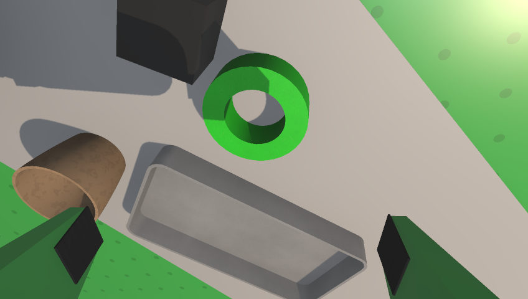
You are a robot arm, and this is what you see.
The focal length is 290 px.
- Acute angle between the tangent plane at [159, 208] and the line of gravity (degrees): 90
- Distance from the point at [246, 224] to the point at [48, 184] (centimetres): 14.0
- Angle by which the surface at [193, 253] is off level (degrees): 90
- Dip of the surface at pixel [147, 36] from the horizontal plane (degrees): 0
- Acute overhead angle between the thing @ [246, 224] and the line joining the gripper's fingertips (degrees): 28
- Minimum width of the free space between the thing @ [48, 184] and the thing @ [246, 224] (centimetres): 1.5
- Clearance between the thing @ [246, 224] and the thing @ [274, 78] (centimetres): 3.2
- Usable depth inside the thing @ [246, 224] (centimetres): 1.8
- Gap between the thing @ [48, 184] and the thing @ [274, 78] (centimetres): 7.8
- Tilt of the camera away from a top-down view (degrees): 37
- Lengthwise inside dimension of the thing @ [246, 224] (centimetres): 16.2
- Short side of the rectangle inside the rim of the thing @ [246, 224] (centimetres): 8.2
